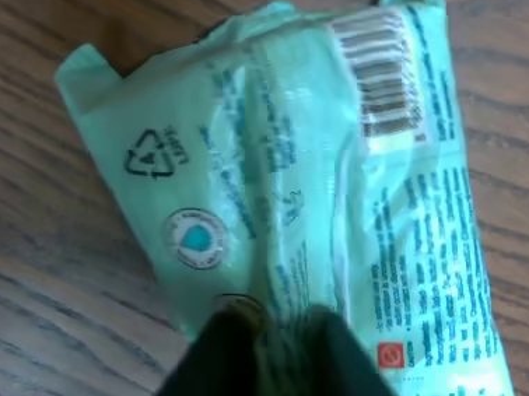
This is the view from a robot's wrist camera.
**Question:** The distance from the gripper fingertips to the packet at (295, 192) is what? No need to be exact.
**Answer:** approx. 4 cm

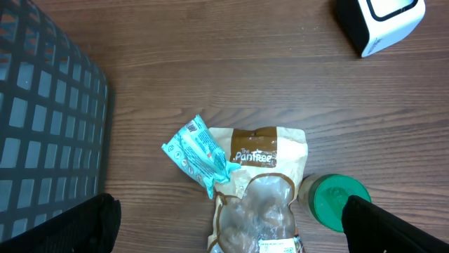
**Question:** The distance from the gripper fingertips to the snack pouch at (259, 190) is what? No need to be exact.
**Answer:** approx. 25 cm

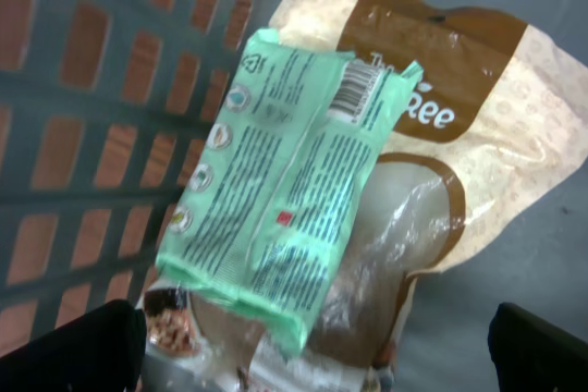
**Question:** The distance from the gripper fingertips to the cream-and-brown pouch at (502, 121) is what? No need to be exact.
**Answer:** approx. 11 cm

